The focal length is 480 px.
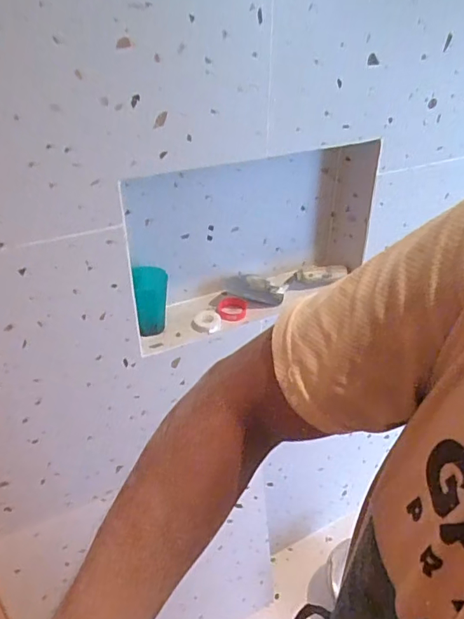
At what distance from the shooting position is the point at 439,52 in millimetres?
829

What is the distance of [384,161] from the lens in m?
0.902

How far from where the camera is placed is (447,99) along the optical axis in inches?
35.13

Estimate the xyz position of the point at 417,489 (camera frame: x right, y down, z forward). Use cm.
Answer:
(9.9, 9.5, 25.6)

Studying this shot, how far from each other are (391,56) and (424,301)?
685mm

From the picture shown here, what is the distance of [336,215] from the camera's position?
3.336ft

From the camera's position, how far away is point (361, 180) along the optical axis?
95.2cm

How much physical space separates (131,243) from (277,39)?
41.0 cm

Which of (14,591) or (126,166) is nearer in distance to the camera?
(126,166)

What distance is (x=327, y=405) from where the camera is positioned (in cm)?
29.6

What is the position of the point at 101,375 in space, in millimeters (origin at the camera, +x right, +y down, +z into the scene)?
(-225, 113, 831)

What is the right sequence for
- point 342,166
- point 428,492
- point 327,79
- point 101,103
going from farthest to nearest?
1. point 342,166
2. point 327,79
3. point 101,103
4. point 428,492

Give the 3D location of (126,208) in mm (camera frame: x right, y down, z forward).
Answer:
(-180, -174, 827)

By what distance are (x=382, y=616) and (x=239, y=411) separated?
0.145 m

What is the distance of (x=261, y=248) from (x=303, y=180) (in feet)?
0.522

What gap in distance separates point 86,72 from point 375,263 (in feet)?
1.545

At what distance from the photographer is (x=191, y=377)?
935 millimetres

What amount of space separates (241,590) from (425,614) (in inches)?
47.41

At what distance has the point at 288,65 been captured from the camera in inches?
28.04

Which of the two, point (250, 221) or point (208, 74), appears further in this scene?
point (250, 221)

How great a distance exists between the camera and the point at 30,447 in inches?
32.76

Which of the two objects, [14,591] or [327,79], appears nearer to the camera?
[327,79]

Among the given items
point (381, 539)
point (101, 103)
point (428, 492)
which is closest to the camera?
point (428, 492)
